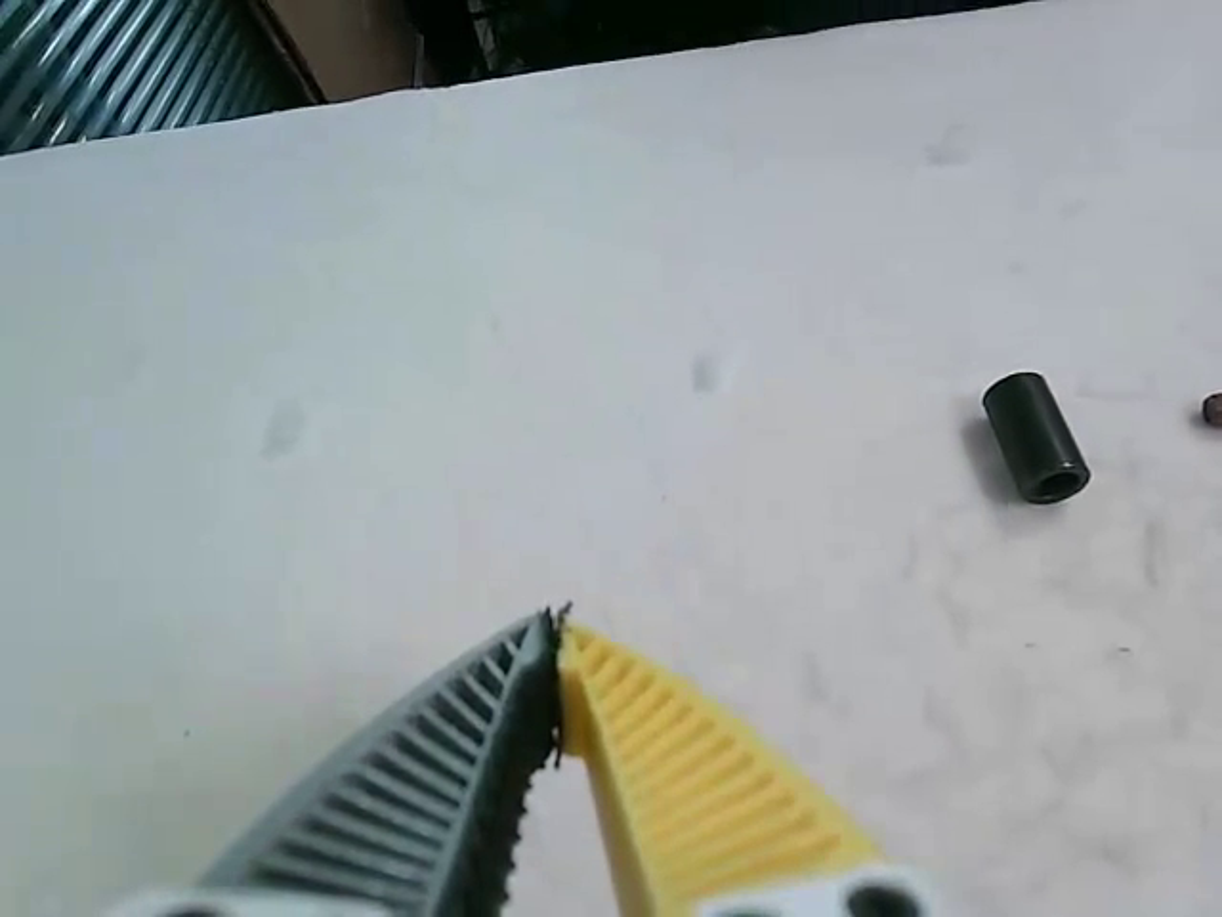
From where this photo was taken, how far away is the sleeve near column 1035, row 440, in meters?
0.233m
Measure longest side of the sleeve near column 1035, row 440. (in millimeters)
38mm
